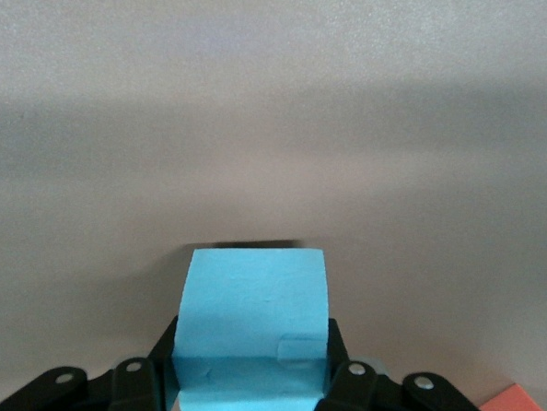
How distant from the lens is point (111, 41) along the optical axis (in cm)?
14.2

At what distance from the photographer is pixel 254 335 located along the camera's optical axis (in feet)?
0.411

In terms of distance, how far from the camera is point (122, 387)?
0.102 meters

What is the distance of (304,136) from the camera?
163 millimetres

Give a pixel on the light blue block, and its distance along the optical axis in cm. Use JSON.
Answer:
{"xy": [254, 332], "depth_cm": 12.7}

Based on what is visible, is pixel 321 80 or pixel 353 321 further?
pixel 353 321

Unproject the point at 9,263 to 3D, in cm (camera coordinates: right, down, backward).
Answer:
(-12.5, 2.7, -16.9)

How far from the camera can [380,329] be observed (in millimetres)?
206

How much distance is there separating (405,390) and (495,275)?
0.132 meters

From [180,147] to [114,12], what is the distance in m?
0.057

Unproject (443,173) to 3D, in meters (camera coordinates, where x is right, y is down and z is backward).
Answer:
(0.085, -0.016, -0.177)

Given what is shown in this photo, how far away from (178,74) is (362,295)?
14.5 centimetres

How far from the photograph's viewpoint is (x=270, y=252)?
0.526 feet

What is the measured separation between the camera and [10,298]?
6.89 inches

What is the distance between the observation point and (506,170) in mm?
180

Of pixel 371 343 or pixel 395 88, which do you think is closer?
pixel 395 88

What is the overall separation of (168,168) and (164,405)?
0.311ft

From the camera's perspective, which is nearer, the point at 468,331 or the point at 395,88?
the point at 395,88
